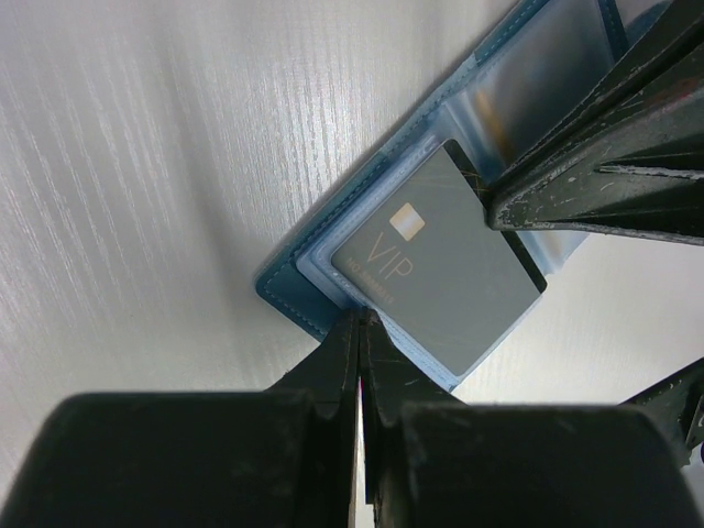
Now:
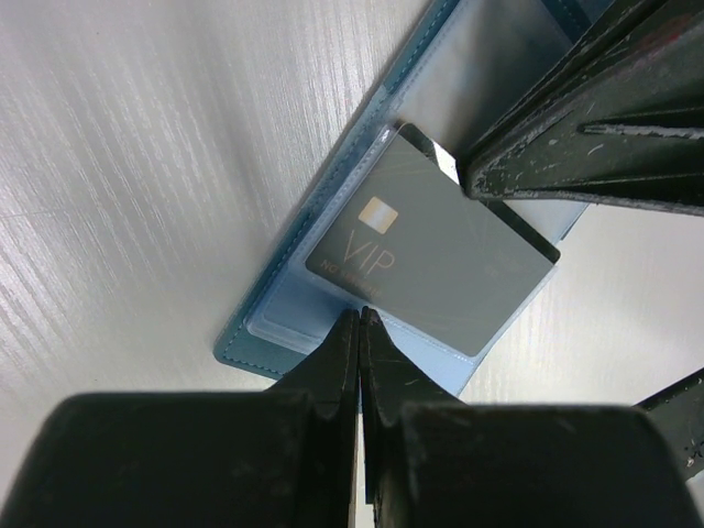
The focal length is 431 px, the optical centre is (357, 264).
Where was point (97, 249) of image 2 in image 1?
[162, 165]
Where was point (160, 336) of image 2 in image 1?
[207, 274]
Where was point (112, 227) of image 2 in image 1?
[182, 143]
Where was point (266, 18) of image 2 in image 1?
out of view
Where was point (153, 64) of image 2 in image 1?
out of view
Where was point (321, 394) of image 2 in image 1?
on the gripper
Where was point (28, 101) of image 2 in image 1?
out of view
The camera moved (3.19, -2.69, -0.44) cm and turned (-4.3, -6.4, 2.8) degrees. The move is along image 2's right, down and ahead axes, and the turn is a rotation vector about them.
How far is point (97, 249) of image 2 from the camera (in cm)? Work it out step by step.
Match in image 1: (162, 165)
Lens distortion: small
Corrected for the turn = (162, 165) rotated by (4.3, 6.4, -2.8) degrees = (209, 144)
Shift in x = 209 - 97 = 112 px
Pixels from centre = 209 - 357 = -148 px
Depth = (focal length * move right - pixels from centre * move ahead) / shift = (431 * 3.19 - (-148) * (-0.44)) / 112 = (1374.89 - 65.12) / 112 = 1309.77 / 112 = 11.7 cm
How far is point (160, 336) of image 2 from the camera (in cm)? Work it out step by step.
Match in image 1: (207, 274)
Lens distortion: small
Corrected for the turn = (207, 274) rotated by (4.3, 6.4, -2.8) degrees = (259, 248)
Shift in x = 259 - 160 = 99 px
Pixels from centre = 259 - 357 = -98 px
Depth = (focal length * move right - pixels from centre * move ahead) / shift = (431 * 3.19 - (-98) * (-0.44)) / 99 = (1374.89 - 43.12) / 99 = 1331.77 / 99 = 13.5 cm
